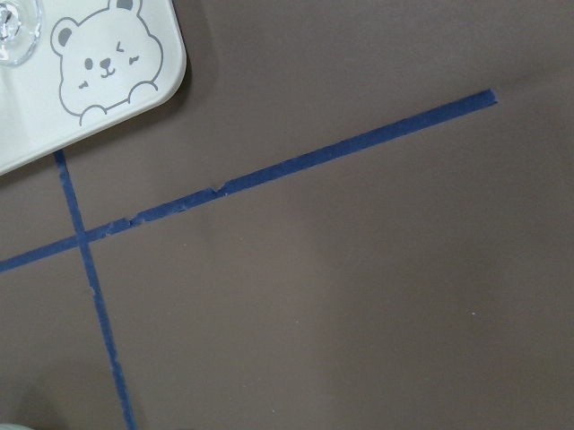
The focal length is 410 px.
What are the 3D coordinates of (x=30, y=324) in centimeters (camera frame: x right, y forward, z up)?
(-22.9, 36.8, -9.9)

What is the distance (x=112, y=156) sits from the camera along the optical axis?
13.16 inches

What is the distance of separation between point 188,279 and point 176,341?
51 millimetres

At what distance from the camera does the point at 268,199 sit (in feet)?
0.970

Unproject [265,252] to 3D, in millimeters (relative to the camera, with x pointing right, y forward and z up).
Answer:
(-16, 298, -28)

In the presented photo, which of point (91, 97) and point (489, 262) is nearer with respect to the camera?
point (489, 262)

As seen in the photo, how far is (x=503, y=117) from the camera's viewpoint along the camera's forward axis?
0.817 feet

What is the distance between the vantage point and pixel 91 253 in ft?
1.130

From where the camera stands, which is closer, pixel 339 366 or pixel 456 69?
pixel 456 69

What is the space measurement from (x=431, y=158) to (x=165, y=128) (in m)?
0.196

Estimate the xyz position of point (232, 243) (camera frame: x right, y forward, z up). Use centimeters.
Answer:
(-4.1, 30.6, -2.2)

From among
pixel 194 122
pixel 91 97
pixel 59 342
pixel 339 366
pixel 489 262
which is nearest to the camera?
pixel 489 262

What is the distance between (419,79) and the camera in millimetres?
262

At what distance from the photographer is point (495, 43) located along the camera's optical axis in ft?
0.816

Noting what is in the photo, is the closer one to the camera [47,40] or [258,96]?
[258,96]

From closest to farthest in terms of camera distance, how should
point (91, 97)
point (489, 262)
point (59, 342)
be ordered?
point (489, 262) < point (91, 97) < point (59, 342)

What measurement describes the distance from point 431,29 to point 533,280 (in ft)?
0.546

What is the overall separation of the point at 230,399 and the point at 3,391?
233 millimetres

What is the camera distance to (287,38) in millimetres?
287

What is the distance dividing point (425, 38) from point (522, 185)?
108mm

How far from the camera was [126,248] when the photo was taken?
33.4 centimetres

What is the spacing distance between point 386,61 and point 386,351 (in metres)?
0.190

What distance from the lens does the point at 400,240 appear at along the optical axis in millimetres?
270
